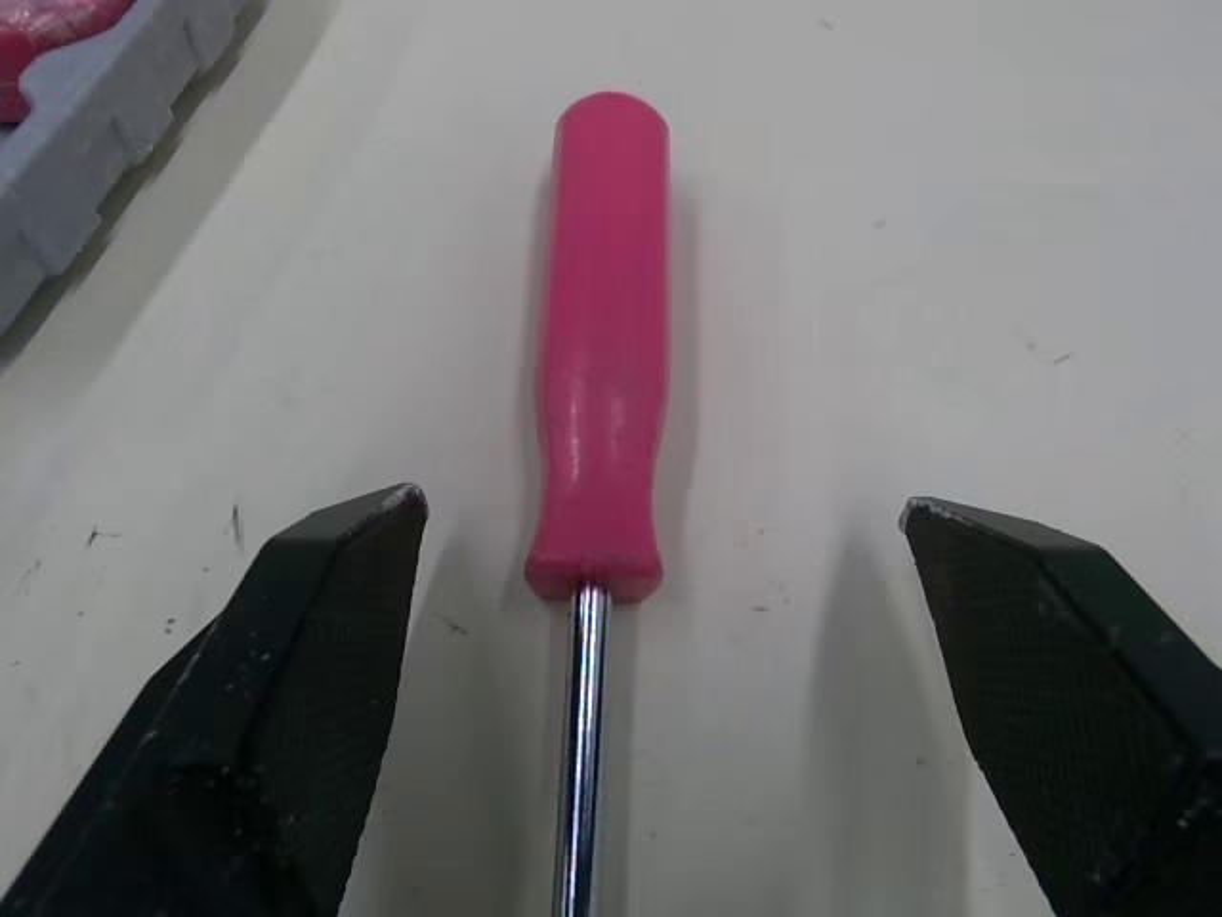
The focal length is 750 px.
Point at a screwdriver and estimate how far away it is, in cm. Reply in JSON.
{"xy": [600, 346], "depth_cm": 11.2}
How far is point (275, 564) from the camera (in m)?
0.07
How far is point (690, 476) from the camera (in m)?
0.12
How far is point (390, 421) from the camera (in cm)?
12.4
